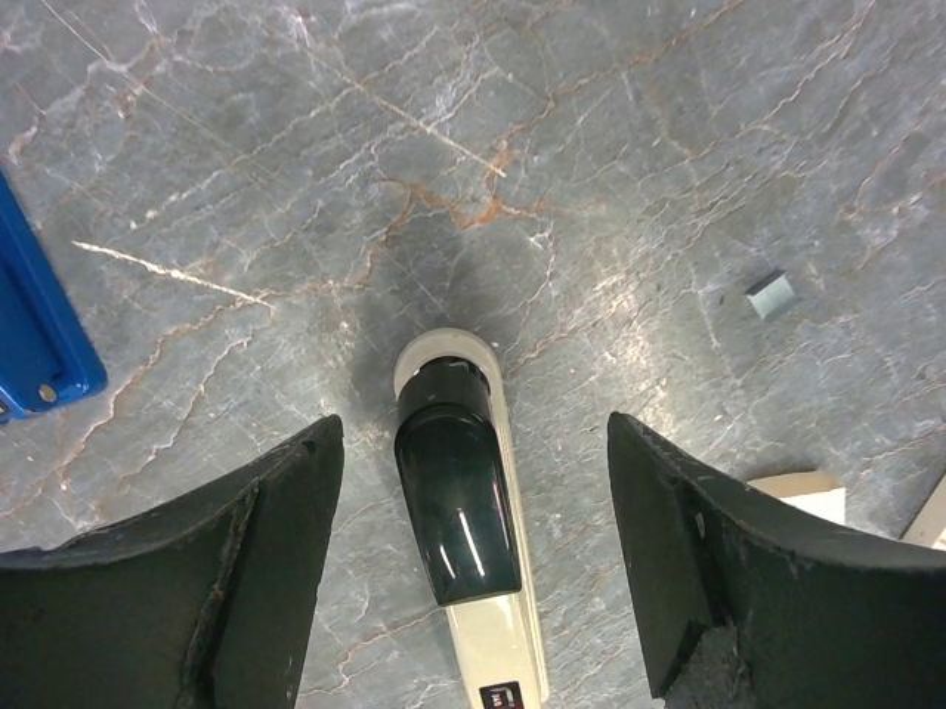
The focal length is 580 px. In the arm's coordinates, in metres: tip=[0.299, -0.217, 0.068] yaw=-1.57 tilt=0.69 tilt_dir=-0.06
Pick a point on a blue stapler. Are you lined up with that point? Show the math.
Blue stapler: pixel (50, 365)
Spot straight below the gripper: (474, 432)
Error right in the image ≈ -0.134 m
Error up in the image ≈ 0.011 m
Image right, in the arm's axes = (cos(yaw), sin(yaw)) = (cos(-1.57), sin(-1.57)) = (0.001, -1.000)
Image up, in the arm's axes = (-sin(yaw), cos(yaw)) = (1.000, 0.001)
Move = error right × image right + error up × image up = -0.134 × (0.001, -1.000) + 0.011 × (1.000, 0.001) = (0.011, 0.134) m
Goal = tip + move = (0.299, -0.217) + (0.011, 0.134) = (0.310, -0.083) m
Distance to move = √(0.011² + 0.134²) = 0.134 m
Lined up (within 0.02 m)? 0.134 ≥ 0.02, so no
